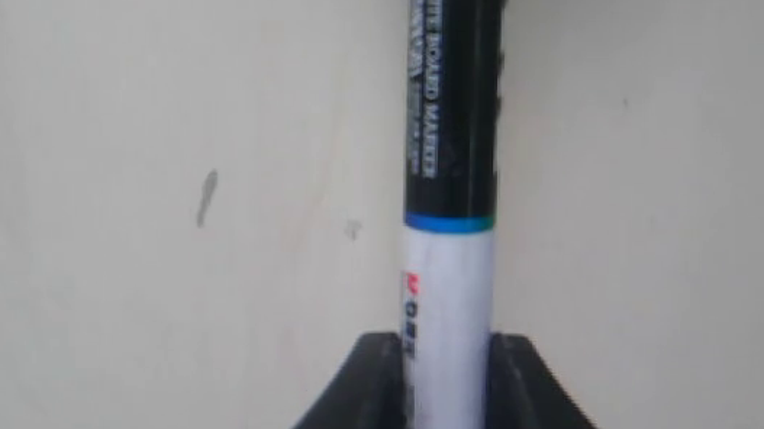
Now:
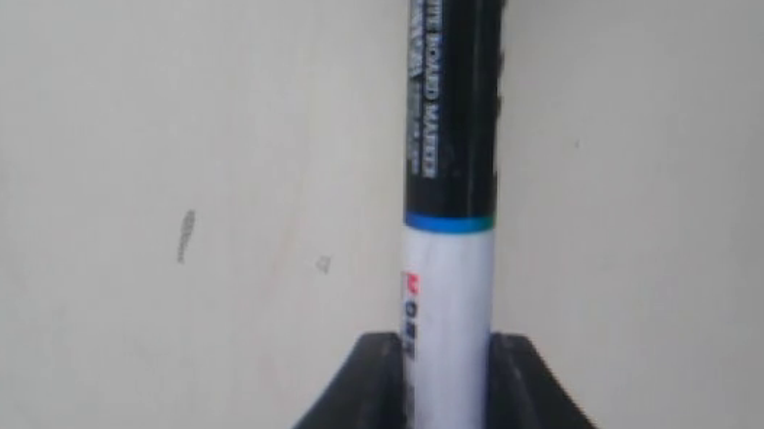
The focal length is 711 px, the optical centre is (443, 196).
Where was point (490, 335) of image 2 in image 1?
on the gripper
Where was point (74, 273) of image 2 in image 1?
[86, 238]
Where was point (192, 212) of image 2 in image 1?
[214, 173]
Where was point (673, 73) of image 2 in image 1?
[725, 27]
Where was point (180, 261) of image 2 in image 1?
[199, 226]
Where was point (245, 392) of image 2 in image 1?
[263, 367]
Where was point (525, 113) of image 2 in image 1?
[569, 70]
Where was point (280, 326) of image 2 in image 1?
[302, 297]
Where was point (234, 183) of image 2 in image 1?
[259, 142]
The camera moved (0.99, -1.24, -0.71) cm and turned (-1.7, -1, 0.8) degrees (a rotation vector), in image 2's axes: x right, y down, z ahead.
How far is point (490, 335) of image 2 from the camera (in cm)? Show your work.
In image 1: it moves with the camera, so can't triangulate
Depth ≈ 11.4 cm
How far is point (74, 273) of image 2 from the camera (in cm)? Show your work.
In image 1: (86, 238)
Lens distortion: small
Without the rotation = (86, 238) rotated by (1.7, 1, -0.8) degrees = (102, 221)
Shift in y = 221 - 273 = -52 px
Pixels from centre = 221 - 196 = 25 px
Depth = (focal length · move down - pixels from centre · move ahead) / shift = (711 · (-1.24) - 25 · (-0.71)) / (-52) = (-881.64 - (-17.75)) / (-52) = -863.89 / (-52) = 16.6 cm
